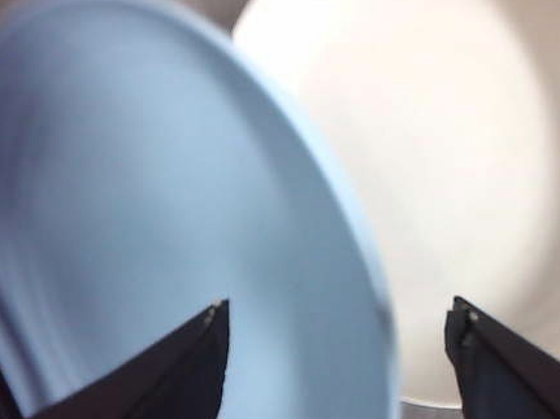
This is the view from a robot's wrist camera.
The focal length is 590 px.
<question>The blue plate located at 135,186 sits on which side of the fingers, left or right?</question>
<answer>Left.</answer>
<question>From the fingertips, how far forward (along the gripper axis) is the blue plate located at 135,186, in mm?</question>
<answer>~84 mm.</answer>
